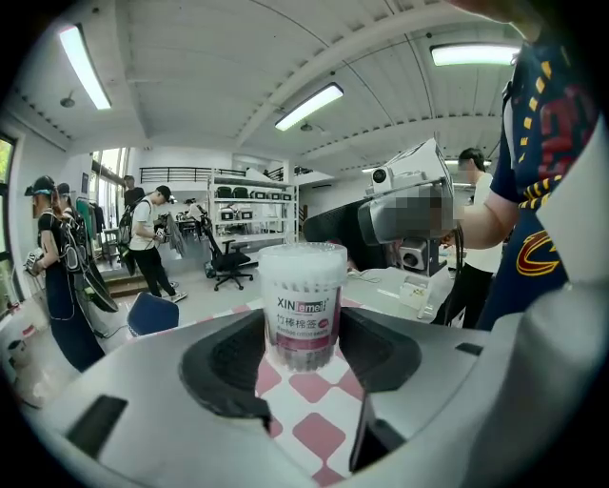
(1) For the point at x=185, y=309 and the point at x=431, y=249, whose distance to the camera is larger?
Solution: the point at x=185, y=309
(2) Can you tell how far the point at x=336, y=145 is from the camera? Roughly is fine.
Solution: around 10 feet
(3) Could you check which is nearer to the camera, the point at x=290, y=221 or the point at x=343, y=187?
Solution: the point at x=290, y=221
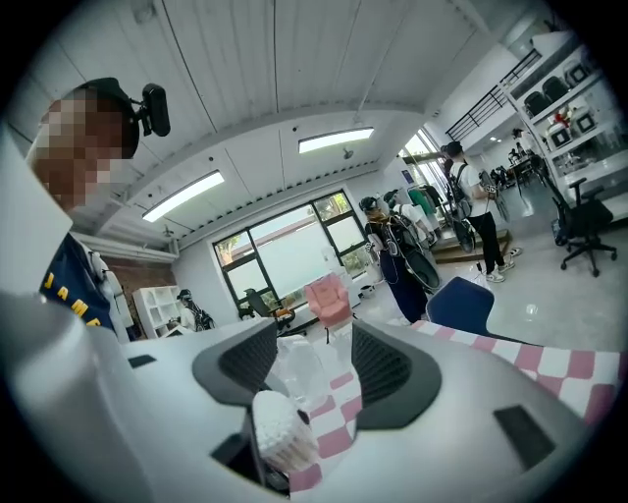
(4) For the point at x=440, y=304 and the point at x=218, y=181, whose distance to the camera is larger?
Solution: the point at x=218, y=181
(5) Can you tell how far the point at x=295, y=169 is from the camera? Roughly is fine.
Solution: around 9 feet
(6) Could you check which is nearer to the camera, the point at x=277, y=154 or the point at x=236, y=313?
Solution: the point at x=277, y=154
